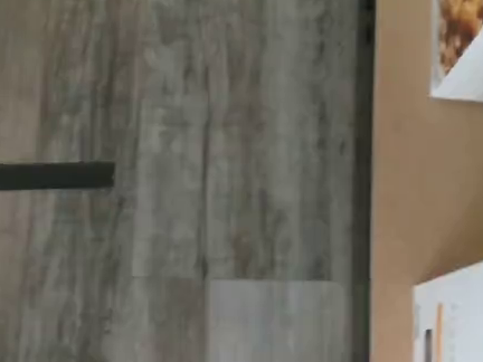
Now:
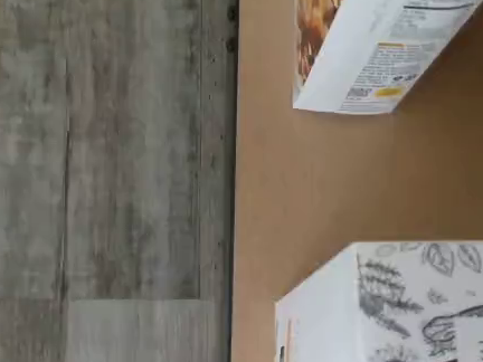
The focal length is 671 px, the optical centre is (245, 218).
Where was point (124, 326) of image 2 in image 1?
[261, 305]
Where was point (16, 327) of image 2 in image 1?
[163, 304]
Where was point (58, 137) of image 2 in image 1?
[197, 127]
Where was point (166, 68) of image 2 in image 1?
[296, 58]
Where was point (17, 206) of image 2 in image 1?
[161, 191]
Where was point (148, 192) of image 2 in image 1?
[280, 178]
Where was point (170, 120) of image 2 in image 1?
[301, 108]
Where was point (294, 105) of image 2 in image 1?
[432, 93]
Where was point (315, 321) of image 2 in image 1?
[482, 309]
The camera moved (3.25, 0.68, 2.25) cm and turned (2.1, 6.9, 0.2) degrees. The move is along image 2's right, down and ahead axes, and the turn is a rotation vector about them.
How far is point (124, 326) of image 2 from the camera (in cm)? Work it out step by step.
Match in image 1: (261, 305)
Lens distortion: small
Corrected for the turn = (261, 305) rotated by (-2.1, -6.9, -0.2) degrees = (180, 331)
Shift in x = 180 - 124 = 56 px
Pixels from centre = 180 - 245 = -65 px
Depth = (focal length * move right - pixels from centre * move ahead) / shift = (671 * 3.25 - (-65) * 2.25) / 56 = (2180.75 - (-146.25)) / 56 = 2327 / 56 = 41.6 cm
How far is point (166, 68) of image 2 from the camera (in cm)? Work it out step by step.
Match in image 1: (296, 58)
Lens distortion: small
Corrected for the turn = (296, 58) rotated by (-2.1, -6.9, -0.2) degrees = (214, 84)
Shift in x = 214 - 166 = 48 px
Pixels from centre = 214 - 245 = -31 px
Depth = (focal length * move right - pixels from centre * move ahead) / shift = (671 * 3.25 - (-31) * 2.25) / 48 = (2180.75 - (-69.75)) / 48 = 2250.5 / 48 = 46.9 cm
